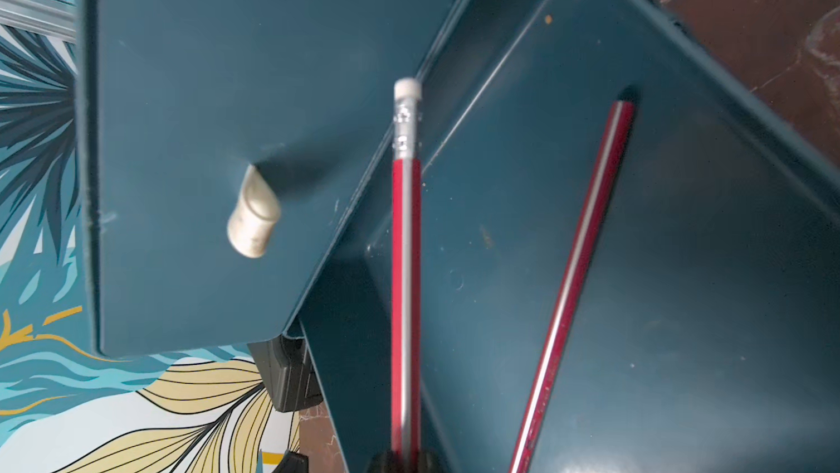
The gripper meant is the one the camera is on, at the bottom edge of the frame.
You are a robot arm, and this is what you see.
how far is the hand from the red-striped pencil located at (621, 115) at the finger tips
(in centimetres) Leave out the unit.
12.6
